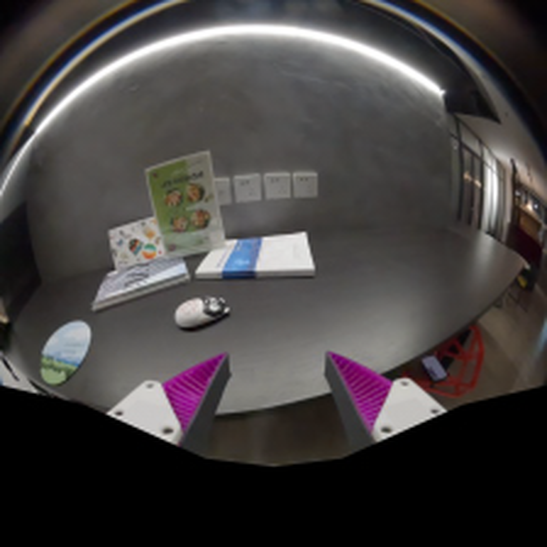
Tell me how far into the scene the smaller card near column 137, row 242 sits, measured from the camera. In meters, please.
0.633 m
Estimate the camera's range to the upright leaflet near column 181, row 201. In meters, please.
0.583 m
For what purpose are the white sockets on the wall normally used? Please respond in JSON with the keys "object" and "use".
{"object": "wall sockets", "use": "supplying electrical power to devices that are plugged in"}
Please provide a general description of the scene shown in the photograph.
The photograph shows a dark table against a grey wall, viewed through a wide-angle lens. Several items rest on the table, including a computer mouse, an upright green leaflet, a smaller card and a round disc with a landscape picture. Parts of a gripper are visible in the foreground, and a bright strip of light curves overhead.
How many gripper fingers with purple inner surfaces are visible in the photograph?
Two gripper fingers.
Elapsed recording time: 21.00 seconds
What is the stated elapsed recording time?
The stated elapsed recording time is 21.00 seconds.
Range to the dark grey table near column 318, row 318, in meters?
0.375 m
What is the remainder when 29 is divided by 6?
The remainder when 29 is divided by 6 is 5.
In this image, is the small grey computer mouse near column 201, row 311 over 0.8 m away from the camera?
No
